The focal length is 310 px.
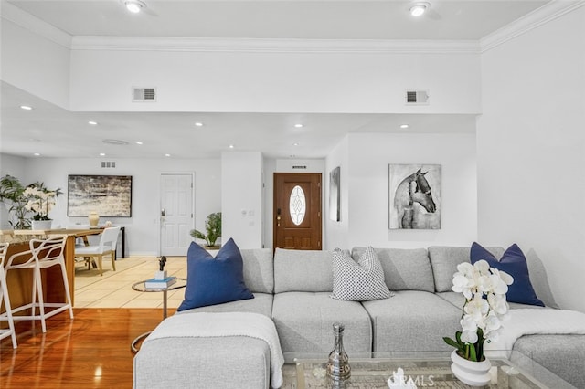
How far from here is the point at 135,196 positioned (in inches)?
287

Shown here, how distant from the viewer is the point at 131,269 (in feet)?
18.9

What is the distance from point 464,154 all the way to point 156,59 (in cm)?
410

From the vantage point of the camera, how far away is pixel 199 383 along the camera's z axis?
5.20ft

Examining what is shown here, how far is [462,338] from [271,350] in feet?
3.21

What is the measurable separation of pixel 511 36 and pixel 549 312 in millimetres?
2456

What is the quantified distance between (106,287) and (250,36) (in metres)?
4.07

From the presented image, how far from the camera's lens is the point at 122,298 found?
4.07m

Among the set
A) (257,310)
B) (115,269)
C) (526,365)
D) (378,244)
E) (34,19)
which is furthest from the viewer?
(115,269)

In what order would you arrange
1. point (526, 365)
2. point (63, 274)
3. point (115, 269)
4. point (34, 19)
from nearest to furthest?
1. point (526, 365)
2. point (34, 19)
3. point (63, 274)
4. point (115, 269)

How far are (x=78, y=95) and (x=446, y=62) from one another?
12.5ft

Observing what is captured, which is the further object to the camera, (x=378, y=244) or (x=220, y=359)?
(x=378, y=244)

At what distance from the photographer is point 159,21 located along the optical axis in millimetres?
2779

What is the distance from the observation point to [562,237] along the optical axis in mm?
2516

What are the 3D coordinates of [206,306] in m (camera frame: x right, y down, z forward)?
(-0.64, 0.83, 2.29)

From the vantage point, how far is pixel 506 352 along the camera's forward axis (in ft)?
5.40

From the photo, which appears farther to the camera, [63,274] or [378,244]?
[378,244]

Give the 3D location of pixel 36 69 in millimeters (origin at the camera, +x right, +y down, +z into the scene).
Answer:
(-2327, -1132, 2807)

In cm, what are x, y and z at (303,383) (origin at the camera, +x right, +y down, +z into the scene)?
(5, 87, 143)

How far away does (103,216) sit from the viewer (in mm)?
7211

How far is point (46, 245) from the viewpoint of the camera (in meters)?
3.33

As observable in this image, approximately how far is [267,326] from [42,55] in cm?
314
